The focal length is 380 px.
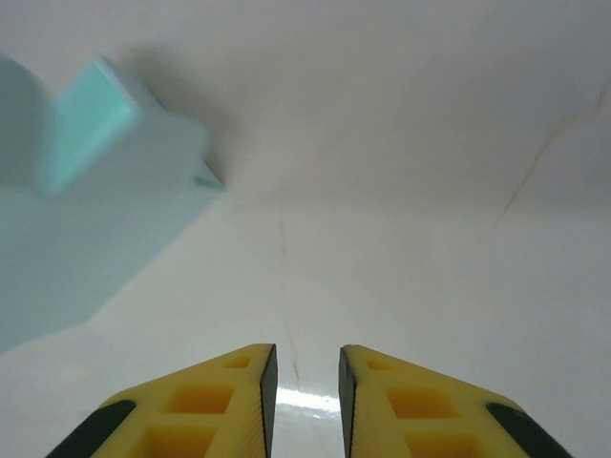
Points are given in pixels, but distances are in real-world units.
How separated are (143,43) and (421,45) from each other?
18.8 cm

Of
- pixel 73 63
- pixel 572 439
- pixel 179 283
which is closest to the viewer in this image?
pixel 572 439

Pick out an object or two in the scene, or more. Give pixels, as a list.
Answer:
- box (85, 192)

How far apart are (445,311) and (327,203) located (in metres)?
0.09

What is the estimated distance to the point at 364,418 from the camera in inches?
2.54

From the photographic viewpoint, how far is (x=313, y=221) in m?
0.23

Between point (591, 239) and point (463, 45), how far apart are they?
126 millimetres

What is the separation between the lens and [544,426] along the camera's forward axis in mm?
198

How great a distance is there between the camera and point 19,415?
286mm

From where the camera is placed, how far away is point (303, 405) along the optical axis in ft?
0.76

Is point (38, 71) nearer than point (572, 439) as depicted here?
No

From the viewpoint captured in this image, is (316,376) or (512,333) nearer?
(512,333)

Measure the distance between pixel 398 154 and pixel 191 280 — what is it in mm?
155

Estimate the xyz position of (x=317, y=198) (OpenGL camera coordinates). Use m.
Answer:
(0.008, 0.018, -0.230)

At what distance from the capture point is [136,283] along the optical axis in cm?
26.1

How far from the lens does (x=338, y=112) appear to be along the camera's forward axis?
0.745ft

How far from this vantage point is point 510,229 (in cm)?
20.3

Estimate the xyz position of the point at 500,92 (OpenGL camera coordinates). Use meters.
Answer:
(0.108, 0.075, -0.205)
